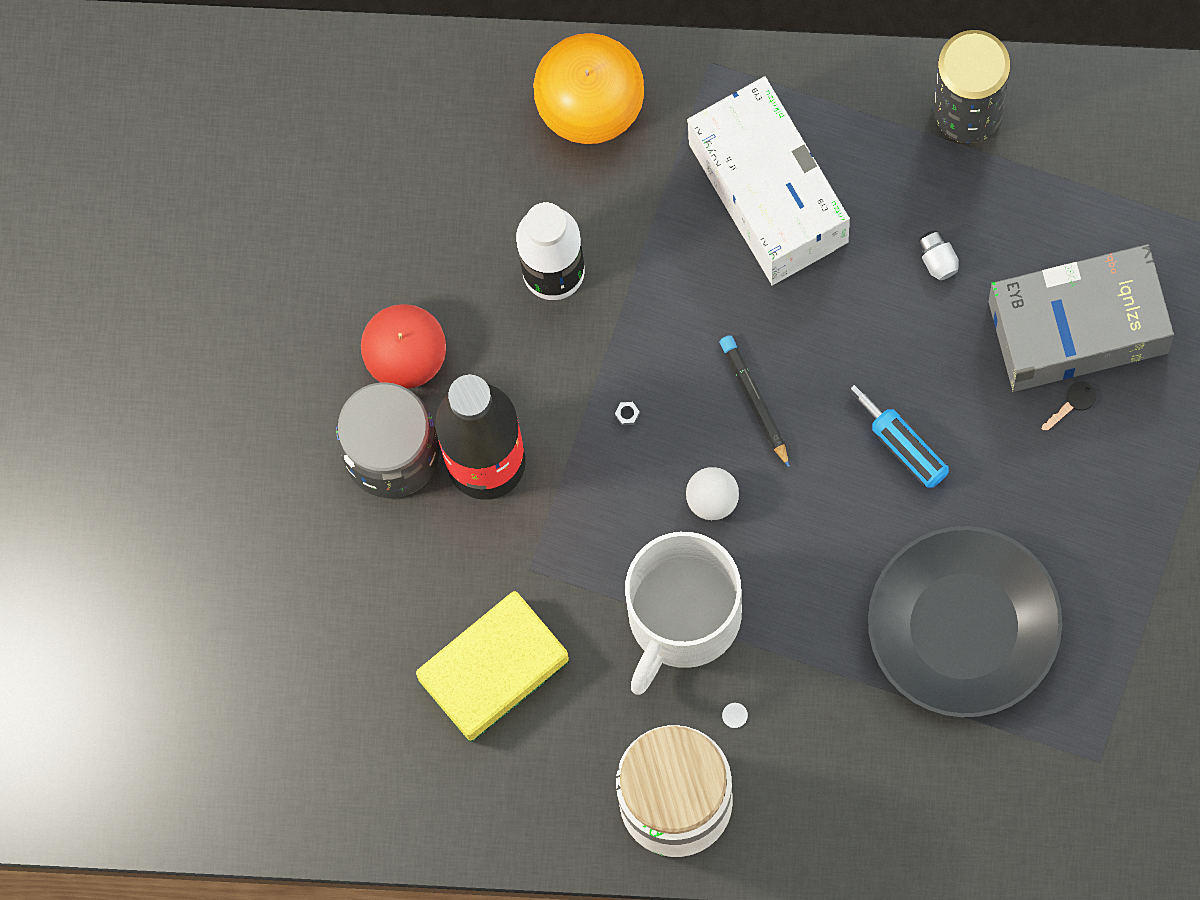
straight-line distance the bottle at (550, 252) to the box at (768, 180) = 0.18m
straight-line distance pixel (478, 62) to pixel (1043, 598) = 0.60m
straight-line distance pixel (161, 706) to the key at (1073, 402) = 0.72m
straight-line distance the pencil at (754, 397) to pixel (39, 124) = 0.59m
straight-line distance pixel (1019, 300) to pixel (1109, 500) = 0.17m
measured depth of pixel (625, 10) = 4.88m
the pencil at (754, 397) range from camera = 4.12m
pixel (39, 124) distance from viewpoint = 4.19m
